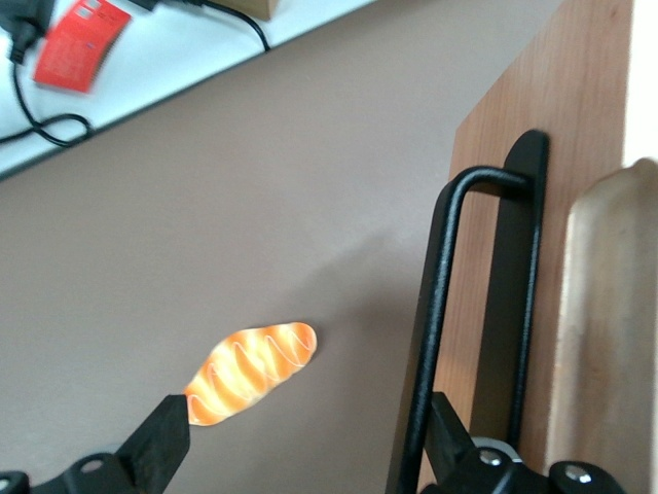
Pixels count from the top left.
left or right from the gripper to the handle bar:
Right.
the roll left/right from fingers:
2.4 inches left.
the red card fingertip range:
15.9 inches.
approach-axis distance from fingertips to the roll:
7.7 inches.
